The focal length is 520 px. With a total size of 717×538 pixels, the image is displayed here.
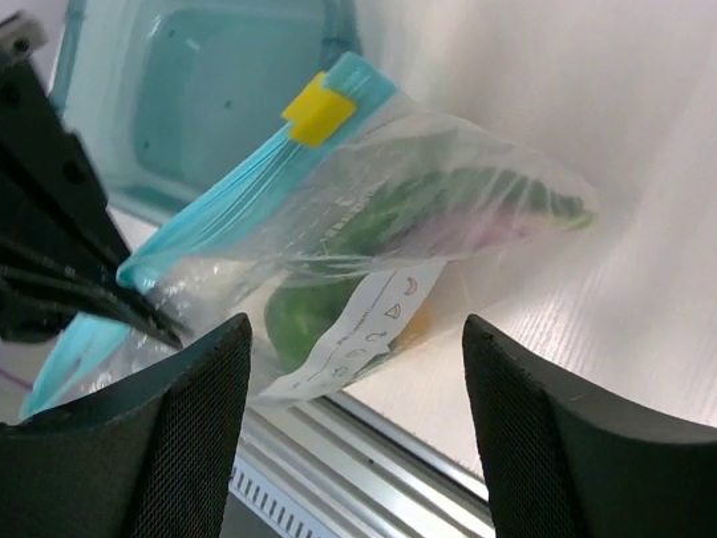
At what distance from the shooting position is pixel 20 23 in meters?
0.18

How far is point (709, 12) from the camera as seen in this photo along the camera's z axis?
326mm

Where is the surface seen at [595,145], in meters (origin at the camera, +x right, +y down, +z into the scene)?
(0.164, -0.085, 0.357)

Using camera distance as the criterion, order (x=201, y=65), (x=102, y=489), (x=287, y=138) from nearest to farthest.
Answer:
(x=102, y=489) < (x=287, y=138) < (x=201, y=65)

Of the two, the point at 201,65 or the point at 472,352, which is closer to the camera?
the point at 472,352

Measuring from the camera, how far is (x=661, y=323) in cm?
33.5

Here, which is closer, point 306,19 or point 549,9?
point 549,9

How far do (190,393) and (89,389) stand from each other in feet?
0.55

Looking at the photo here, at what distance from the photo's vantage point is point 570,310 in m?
0.36

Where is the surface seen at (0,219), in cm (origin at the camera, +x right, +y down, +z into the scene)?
(-12.6, -1.7, 18.1)

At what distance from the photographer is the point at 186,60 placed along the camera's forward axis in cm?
57.4

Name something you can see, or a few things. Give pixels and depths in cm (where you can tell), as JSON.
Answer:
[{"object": "yellow slider", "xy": [314, 109], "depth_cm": 16.8}, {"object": "bag", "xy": [379, 253]}]

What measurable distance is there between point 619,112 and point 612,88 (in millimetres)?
18

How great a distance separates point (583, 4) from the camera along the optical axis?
1.198 ft

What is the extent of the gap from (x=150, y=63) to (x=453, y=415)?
20.37 inches

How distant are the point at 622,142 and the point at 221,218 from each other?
29.0 centimetres

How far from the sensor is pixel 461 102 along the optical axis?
1.342ft

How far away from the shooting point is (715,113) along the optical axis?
32.2 cm
